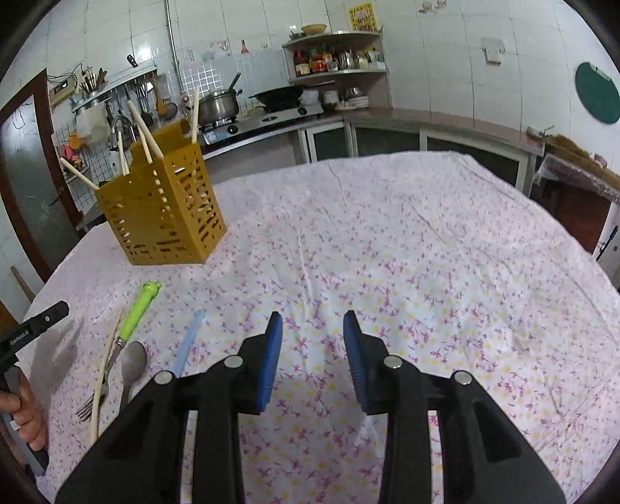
What's the distance from my viewpoint to the green-handled fork? 204 mm
Give me the depth of the blue-handled utensil. 178 mm
From the camera's point of view, which is nearer: the spot at (322,356) or the spot at (210,306)? the spot at (322,356)
Distance of the spot at (285,434) from the lens? 113 mm
Locate the tablecloth with one point. (426,252)
